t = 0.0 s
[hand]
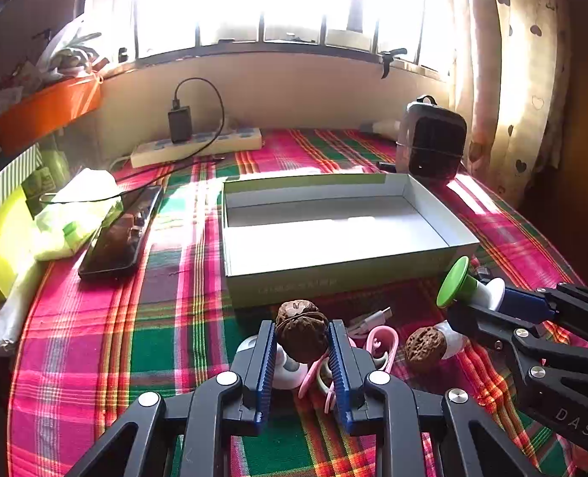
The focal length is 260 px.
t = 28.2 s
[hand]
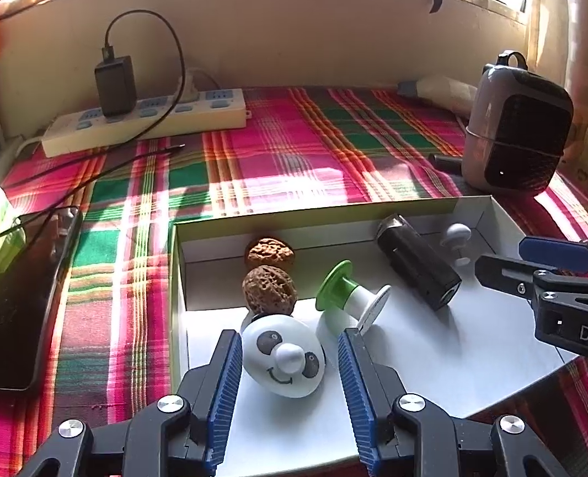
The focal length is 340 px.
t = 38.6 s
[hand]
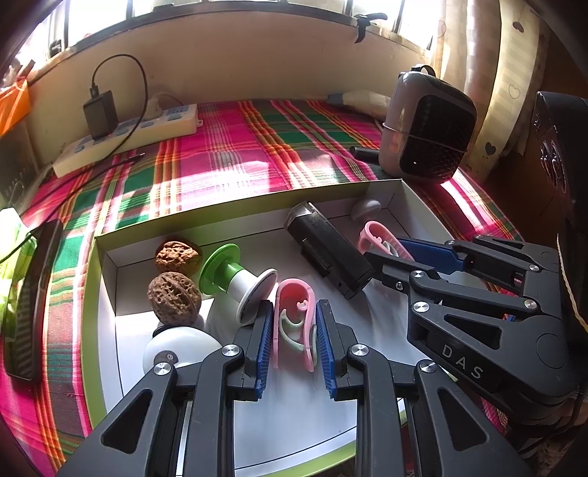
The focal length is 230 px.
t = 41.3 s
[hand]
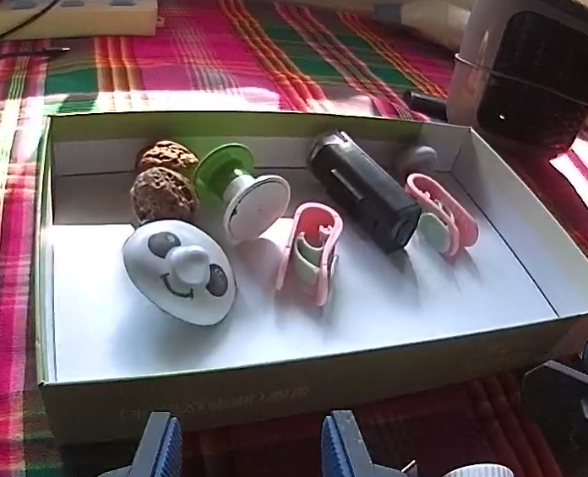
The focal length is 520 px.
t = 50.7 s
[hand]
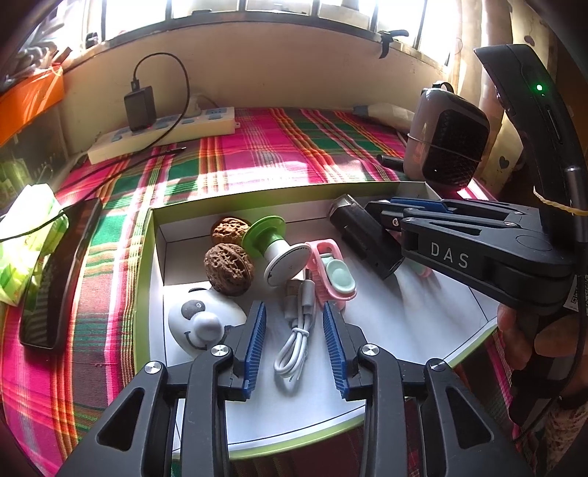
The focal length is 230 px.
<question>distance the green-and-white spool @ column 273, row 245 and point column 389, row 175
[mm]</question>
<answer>203 millimetres.</answer>
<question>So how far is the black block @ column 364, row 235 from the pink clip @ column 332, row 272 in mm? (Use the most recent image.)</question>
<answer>41 millimetres.</answer>
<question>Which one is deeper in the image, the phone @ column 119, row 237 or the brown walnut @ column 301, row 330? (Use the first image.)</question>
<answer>The phone.</answer>
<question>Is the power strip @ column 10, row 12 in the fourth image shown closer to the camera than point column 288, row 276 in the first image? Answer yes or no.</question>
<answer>No.</answer>
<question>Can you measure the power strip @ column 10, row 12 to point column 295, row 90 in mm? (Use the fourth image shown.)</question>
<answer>240 millimetres.</answer>
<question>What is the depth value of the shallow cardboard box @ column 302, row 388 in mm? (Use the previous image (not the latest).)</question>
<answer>157 millimetres.</answer>
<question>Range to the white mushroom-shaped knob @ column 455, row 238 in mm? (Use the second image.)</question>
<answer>226 millimetres.</answer>
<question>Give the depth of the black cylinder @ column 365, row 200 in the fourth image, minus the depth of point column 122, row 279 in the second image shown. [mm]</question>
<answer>39 millimetres.</answer>
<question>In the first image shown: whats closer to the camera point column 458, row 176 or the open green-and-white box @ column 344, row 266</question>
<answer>The open green-and-white box @ column 344, row 266.</answer>
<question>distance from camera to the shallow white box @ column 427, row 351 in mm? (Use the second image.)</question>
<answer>181 millimetres.</answer>
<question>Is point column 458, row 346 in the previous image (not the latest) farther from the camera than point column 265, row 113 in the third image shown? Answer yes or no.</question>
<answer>No.</answer>
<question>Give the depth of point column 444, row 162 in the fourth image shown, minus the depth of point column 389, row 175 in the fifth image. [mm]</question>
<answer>60 millimetres.</answer>
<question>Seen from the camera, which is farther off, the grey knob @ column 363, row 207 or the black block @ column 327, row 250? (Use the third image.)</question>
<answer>The grey knob.</answer>
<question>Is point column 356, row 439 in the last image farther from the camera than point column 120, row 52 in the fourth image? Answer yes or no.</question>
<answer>No.</answer>
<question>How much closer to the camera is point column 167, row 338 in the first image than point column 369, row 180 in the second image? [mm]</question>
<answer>140 millimetres.</answer>
